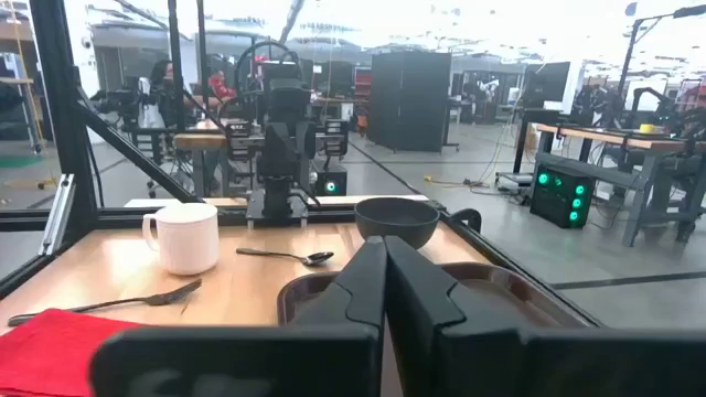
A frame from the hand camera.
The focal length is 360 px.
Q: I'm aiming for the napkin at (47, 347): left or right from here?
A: left
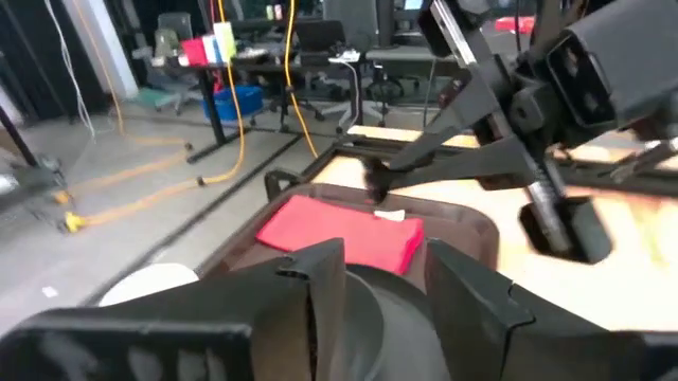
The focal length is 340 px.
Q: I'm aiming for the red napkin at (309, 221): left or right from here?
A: left
